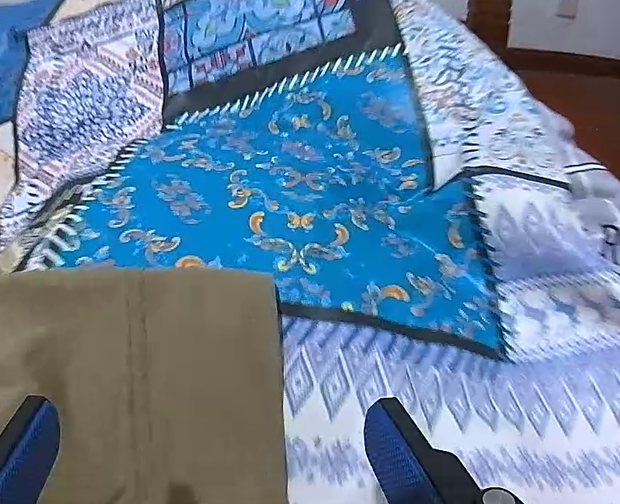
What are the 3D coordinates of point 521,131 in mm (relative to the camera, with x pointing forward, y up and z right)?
(281, 79, 142)

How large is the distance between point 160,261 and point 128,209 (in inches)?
1.64

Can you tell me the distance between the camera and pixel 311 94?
35.5cm

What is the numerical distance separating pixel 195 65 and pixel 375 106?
0.611 feet

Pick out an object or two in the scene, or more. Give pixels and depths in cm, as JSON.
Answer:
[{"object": "patterned bedspread", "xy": [299, 208], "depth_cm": 24.9}]

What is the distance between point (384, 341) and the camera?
0.705 feet

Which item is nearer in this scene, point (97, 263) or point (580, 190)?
point (97, 263)

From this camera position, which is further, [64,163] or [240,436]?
[64,163]

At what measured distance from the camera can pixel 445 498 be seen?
7.5 centimetres

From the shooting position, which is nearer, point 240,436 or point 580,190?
point 240,436

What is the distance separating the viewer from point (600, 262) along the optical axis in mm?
231

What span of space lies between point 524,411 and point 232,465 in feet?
0.502

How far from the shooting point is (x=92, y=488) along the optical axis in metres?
0.149

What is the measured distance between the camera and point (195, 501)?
0.536 ft

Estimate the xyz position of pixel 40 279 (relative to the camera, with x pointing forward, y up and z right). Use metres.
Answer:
(0.189, -0.011, -0.122)

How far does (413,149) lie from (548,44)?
1.394 meters

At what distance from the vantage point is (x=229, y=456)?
177 mm

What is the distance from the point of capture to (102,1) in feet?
1.466
